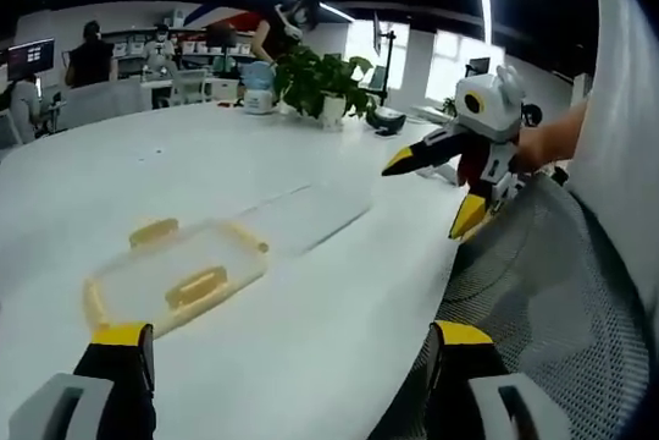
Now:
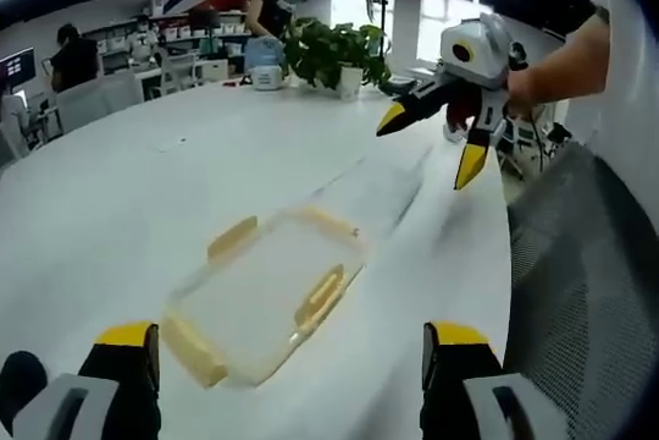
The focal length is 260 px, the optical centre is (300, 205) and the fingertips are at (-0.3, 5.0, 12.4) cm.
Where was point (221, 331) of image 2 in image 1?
[120, 302]
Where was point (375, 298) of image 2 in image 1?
[262, 306]
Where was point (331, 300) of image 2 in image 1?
[211, 297]
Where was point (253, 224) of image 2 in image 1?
[173, 225]
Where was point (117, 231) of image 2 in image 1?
[81, 218]
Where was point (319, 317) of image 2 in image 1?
[195, 308]
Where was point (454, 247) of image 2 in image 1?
[365, 273]
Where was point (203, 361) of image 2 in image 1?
[97, 318]
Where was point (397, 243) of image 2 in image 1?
[303, 262]
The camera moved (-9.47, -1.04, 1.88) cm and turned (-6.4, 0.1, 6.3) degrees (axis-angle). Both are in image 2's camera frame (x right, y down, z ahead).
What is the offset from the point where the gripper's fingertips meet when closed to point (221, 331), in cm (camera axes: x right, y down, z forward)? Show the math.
Match in image 1: (120, 302)
Lens distortion: too large to triangulate
Depth: about 17.8 cm
Right of the camera: about -6.2 cm
Down from the camera: about 9.7 cm
Offset = (right, down, depth) - fingertips = (-6.2, 9.7, 17.8) - (-0.3, 5.0, 12.4) = (-5.9, 4.7, 5.4) cm
Is that point where the fingertips would close? no
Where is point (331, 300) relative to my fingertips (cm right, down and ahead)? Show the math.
Match in image 1: (211, 297)
Lens distortion: too large to triangulate
Depth: about 19.1 cm
Right of the camera: about 2.4 cm
Down from the camera: about 7.3 cm
Offset = (right, down, depth) - fingertips = (2.4, 7.3, 19.1) - (-0.3, 5.0, 12.4) = (2.7, 2.3, 6.7) cm
Is that point where the fingertips would close? no
